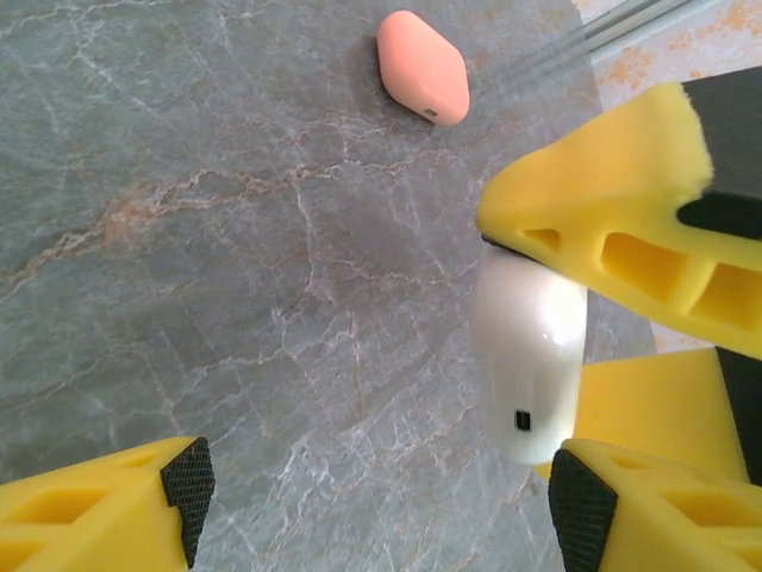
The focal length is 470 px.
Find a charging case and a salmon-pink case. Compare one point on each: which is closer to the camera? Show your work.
Charging case: at (530, 358), depth ≈ 8.2 cm
Salmon-pink case: at (423, 66), depth ≈ 22.0 cm
Depths: 8.2 < 22.0
Answer: charging case
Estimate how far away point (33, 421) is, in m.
0.100
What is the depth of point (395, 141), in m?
0.223
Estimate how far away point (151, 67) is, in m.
0.137
